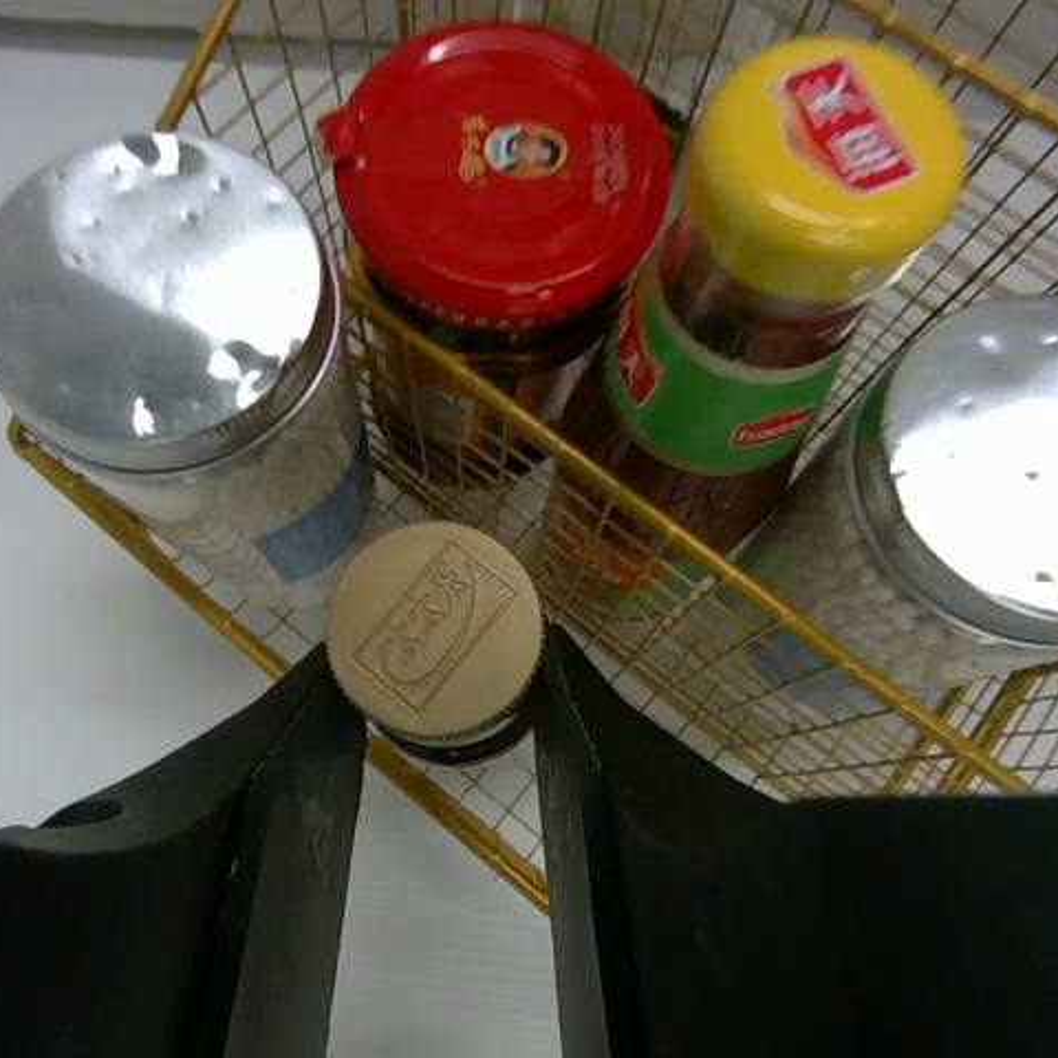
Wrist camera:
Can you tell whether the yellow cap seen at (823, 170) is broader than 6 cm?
No.
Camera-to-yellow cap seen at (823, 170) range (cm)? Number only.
10.3
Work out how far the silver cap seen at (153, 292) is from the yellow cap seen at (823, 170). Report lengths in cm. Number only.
9.8
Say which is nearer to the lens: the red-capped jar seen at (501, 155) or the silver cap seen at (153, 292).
silver cap
